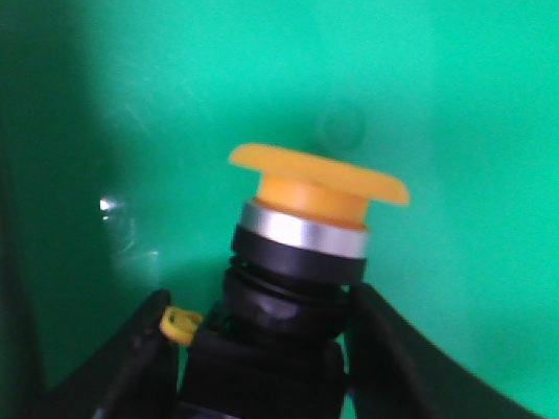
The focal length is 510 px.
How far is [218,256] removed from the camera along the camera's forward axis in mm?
154

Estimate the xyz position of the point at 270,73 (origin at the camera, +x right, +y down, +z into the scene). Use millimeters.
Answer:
(-3, -42, 156)

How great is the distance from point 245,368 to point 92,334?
2.90 inches

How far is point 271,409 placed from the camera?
92 millimetres

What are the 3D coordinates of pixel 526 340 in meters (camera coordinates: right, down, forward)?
(0.083, 0.044, 0.181)

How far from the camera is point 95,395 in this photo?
75mm

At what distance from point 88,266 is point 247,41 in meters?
0.082

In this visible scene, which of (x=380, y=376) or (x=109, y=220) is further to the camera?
(x=109, y=220)

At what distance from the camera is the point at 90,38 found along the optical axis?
14.3 centimetres

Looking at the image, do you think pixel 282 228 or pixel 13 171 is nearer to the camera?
pixel 282 228

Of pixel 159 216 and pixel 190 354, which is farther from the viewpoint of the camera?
pixel 159 216

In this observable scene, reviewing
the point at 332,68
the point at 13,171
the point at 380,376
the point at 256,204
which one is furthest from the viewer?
the point at 332,68

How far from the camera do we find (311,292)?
98 millimetres

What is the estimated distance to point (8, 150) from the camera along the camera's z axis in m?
0.139

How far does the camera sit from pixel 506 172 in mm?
176

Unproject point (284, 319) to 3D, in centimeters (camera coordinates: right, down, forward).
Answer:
(0.1, 2.0, 9.4)

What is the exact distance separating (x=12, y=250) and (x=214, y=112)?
0.250 ft

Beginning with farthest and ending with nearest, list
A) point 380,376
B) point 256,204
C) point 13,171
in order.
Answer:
point 13,171, point 256,204, point 380,376

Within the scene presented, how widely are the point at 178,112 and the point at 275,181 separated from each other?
0.193ft

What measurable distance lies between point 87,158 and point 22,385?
72 millimetres

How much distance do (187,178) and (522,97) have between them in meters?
0.115

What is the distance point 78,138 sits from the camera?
144 mm

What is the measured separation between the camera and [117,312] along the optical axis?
149 mm
